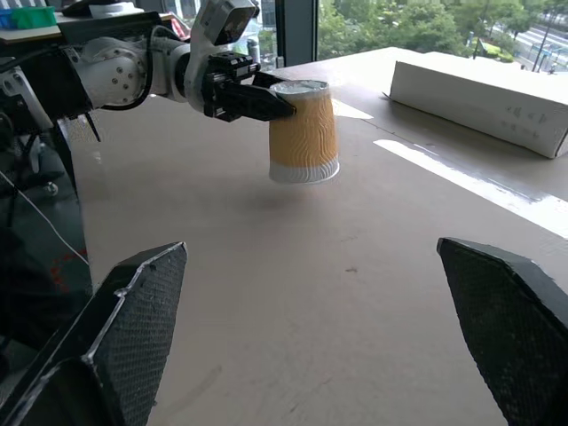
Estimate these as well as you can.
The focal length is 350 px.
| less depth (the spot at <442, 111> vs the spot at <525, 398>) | The spot at <525, 398>. |
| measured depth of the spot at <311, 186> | 399 mm. |
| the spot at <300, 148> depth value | 335 mm. |
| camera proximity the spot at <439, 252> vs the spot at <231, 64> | The spot at <439, 252>. |
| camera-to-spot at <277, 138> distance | 341 mm. |
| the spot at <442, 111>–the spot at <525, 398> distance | 512 mm. |
